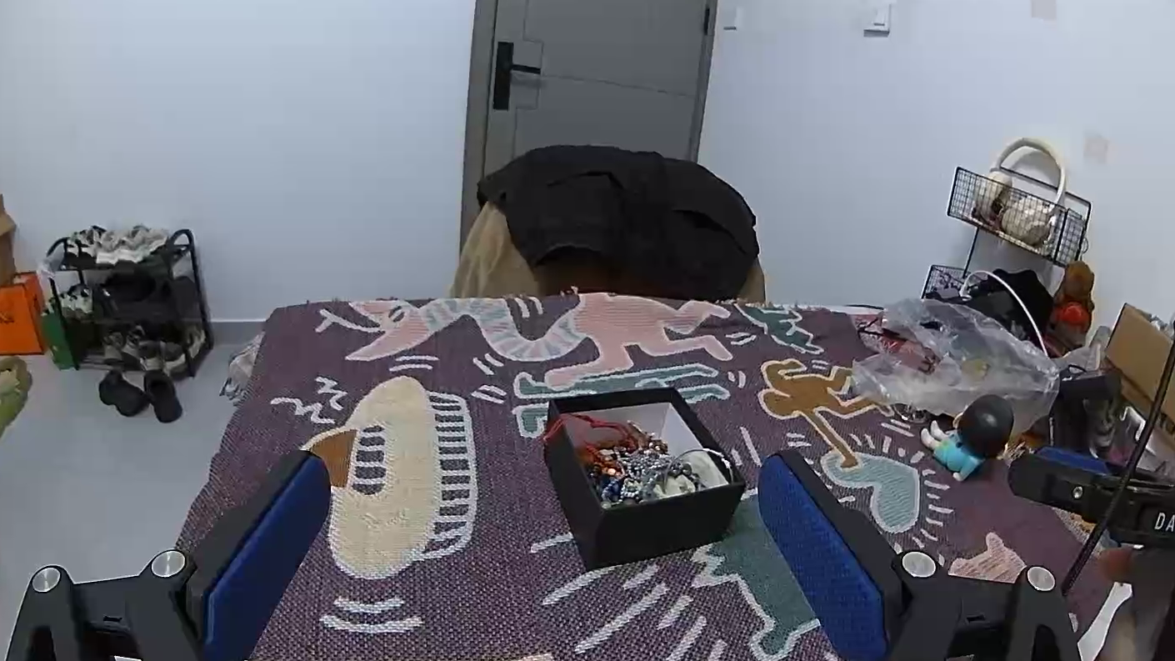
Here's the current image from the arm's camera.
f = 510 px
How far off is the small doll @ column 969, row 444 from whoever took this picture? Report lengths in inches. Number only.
14.0
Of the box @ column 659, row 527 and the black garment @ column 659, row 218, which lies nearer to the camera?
box
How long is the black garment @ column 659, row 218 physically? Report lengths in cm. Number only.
49.1
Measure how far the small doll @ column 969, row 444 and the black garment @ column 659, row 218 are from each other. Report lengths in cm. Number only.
59.5
